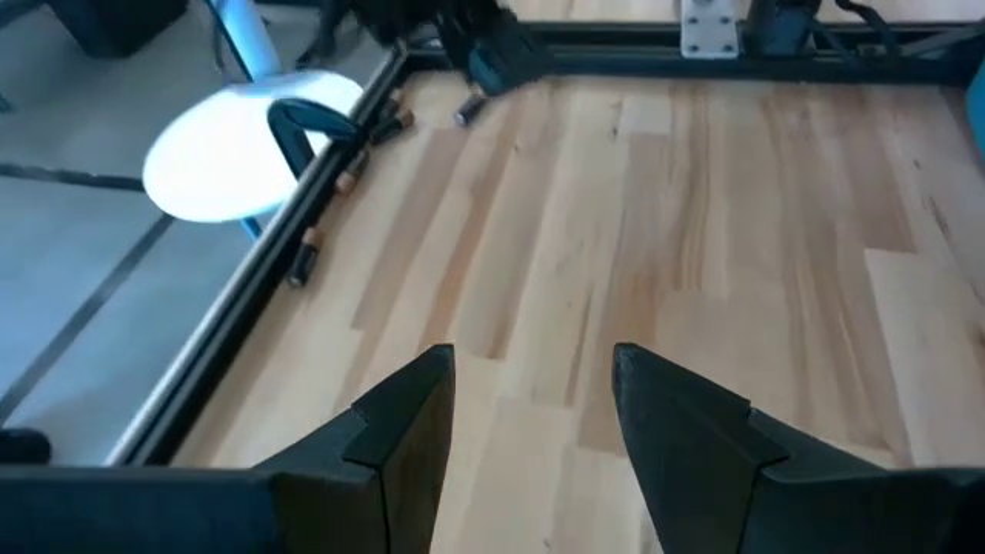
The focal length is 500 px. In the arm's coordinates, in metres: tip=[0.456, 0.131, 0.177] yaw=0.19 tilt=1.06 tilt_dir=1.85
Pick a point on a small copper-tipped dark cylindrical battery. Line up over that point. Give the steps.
Small copper-tipped dark cylindrical battery: at (302, 266)
Going straight down, the gripper lands: below the picture
Offset right in the picture ~ -0.182 m
Offset up in the picture ~ 0.192 m
Picture right, in the arm's axes = (cos(yaw), sin(yaw)) = (cos(0.19), sin(0.19)) = (0.982, 0.189)
Picture up, in the arm's axes = (-sin(yaw), cos(yaw)) = (-0.189, 0.982)
Move = offset right * picture right + offset up * picture up = -0.182 * (0.982, 0.189) + 0.192 * (-0.189, 0.982) = (-0.215, 0.154) m
Target = tip + move = (0.456, 0.131) + (-0.215, 0.154) = (0.241, 0.285) m
Distance to move = sqrt((-0.215)**2 + 0.154**2) = 0.264 m
Lined up before moving (within 0.02 m)? 0.264 >= 0.02, so no
